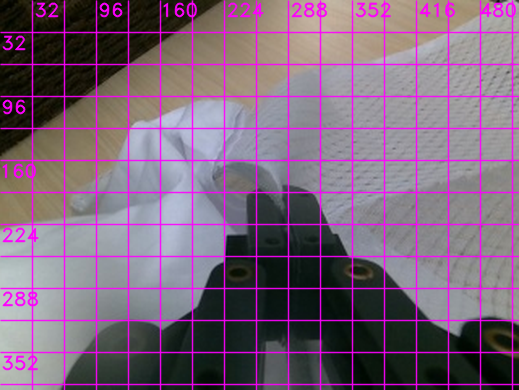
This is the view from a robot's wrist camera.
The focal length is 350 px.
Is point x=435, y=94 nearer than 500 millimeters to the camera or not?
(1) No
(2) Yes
(2)
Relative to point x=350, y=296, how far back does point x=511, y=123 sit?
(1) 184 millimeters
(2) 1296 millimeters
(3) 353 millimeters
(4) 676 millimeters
(1)
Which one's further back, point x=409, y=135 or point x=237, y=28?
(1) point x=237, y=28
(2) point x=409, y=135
(1)
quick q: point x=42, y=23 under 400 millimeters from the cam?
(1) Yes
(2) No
(1)
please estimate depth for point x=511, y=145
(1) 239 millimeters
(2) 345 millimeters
(1)
